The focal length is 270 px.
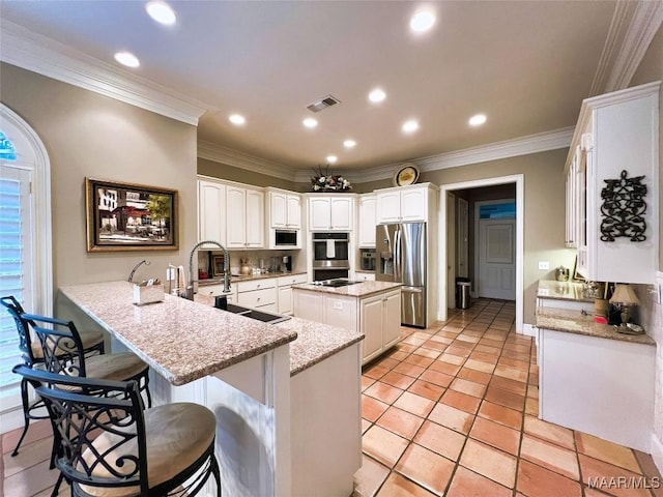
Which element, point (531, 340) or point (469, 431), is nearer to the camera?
point (469, 431)

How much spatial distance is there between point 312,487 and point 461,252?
6.14m

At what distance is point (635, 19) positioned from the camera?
182 centimetres

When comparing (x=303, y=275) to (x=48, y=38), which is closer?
(x=48, y=38)

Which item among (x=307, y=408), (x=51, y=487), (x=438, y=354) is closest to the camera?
(x=307, y=408)

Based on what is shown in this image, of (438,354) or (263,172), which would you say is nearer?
(438,354)

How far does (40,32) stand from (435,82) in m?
3.22

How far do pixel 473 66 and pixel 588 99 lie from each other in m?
0.93

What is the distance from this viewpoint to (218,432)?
1310 millimetres

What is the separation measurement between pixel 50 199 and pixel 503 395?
4.26m

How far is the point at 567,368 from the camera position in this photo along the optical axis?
2.08 m

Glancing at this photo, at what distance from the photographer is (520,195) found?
418 centimetres

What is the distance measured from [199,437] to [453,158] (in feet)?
16.7

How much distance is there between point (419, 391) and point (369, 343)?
2.31 ft

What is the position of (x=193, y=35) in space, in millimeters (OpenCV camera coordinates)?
(-1035, -1594, 2033)

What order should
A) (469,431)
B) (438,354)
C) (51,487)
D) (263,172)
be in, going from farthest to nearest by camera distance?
1. (263,172)
2. (438,354)
3. (469,431)
4. (51,487)

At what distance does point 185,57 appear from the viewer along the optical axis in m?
2.27

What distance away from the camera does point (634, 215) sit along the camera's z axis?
5.86ft

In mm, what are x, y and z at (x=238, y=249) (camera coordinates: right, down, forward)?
(-1523, 9, 4461)

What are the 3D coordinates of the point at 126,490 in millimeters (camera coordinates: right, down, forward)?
(-661, 781, 877)

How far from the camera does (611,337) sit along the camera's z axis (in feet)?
6.23

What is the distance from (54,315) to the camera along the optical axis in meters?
2.21

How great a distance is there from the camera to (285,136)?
391 centimetres
